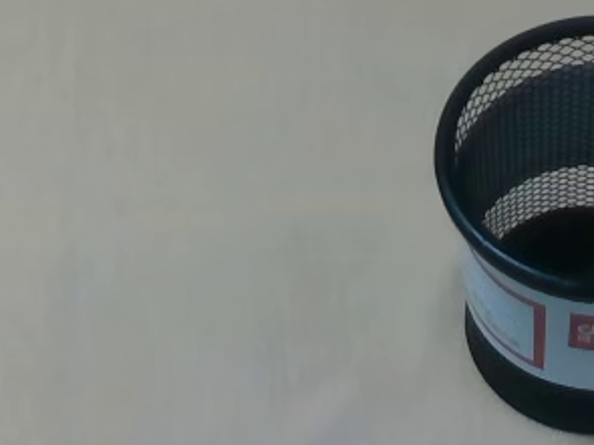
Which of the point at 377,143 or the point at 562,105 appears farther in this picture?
the point at 377,143

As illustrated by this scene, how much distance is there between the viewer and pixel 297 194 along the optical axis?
1.453 feet

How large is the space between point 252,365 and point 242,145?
0.301 feet

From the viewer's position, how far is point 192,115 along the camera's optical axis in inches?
18.54

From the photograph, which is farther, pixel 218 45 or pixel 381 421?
pixel 218 45

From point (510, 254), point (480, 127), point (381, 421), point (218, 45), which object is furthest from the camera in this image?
point (218, 45)

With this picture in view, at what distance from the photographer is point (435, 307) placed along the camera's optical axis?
40.8cm

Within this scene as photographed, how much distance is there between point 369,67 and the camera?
0.470m

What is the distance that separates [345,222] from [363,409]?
0.073 m

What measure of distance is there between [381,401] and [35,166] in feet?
0.548

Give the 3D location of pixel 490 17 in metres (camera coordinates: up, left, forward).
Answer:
(0.080, -0.075, 0.473)

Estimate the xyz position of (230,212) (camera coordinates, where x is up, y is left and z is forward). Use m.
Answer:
(0.004, 0.024, 0.444)

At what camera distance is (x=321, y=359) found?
1.327 ft

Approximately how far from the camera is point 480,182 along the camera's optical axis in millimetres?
355

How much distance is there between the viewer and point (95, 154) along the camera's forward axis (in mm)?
468

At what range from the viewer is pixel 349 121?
1.499ft

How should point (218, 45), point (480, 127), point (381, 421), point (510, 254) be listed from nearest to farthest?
point (510, 254) < point (480, 127) < point (381, 421) < point (218, 45)

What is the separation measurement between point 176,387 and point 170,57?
14.5 cm

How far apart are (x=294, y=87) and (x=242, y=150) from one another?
34 mm

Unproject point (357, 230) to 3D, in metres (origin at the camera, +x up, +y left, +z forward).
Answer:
(-0.003, -0.021, 0.430)

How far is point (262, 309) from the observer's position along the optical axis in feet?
1.376

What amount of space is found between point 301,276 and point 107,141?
0.100 metres

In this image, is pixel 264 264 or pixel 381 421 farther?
pixel 264 264
